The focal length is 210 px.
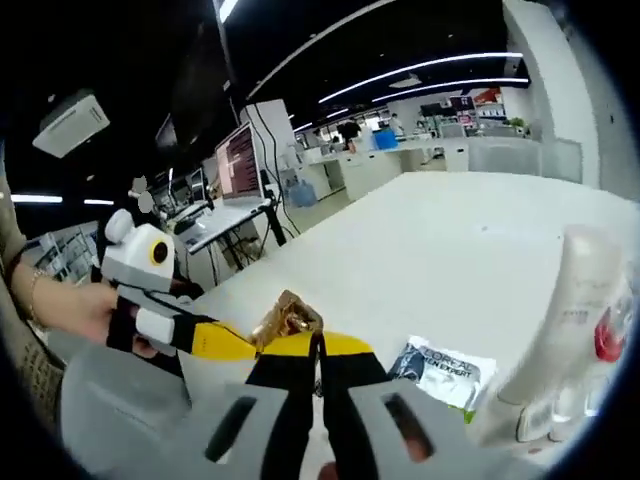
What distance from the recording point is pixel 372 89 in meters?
4.40

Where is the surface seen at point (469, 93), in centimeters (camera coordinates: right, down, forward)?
(372.4, -359.6, 318.7)

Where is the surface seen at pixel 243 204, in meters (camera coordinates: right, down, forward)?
(-0.236, -0.111, 0.632)

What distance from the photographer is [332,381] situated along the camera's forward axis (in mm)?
63

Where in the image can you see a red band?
(612, 341)

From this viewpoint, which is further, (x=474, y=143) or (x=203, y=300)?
(x=474, y=143)

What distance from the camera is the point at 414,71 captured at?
3.38 metres

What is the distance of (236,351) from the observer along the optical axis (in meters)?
0.12

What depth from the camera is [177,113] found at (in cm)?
58.3

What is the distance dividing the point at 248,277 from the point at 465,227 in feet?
1.74

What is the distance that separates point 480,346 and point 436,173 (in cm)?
89.8

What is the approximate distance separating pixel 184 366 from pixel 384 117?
620.2 centimetres

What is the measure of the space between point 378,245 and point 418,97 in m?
5.82

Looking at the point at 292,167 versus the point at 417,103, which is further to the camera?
the point at 417,103

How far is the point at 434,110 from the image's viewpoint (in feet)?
12.34

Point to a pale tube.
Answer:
(562, 325)

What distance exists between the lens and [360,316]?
0.940 ft

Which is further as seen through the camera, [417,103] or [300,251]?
[417,103]

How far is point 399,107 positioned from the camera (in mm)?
4574
